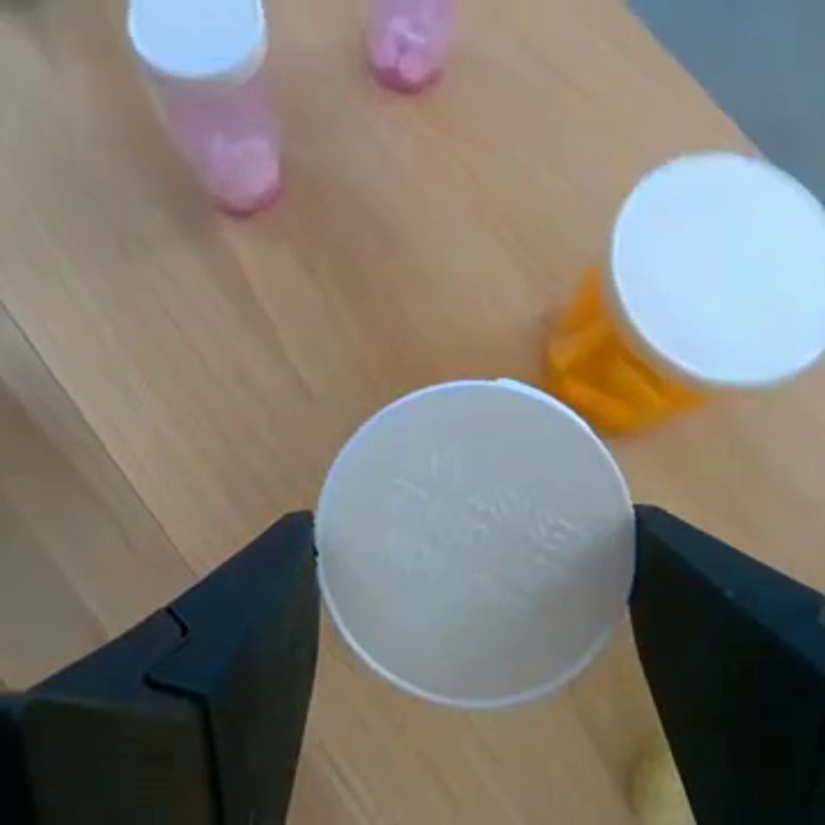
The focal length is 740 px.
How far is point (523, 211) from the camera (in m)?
0.202
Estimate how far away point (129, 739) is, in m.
0.048
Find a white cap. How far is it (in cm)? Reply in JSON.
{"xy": [729, 262], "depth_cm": 13.4}
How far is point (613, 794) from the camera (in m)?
0.174
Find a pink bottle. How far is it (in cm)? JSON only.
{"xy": [200, 37], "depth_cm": 14.2}
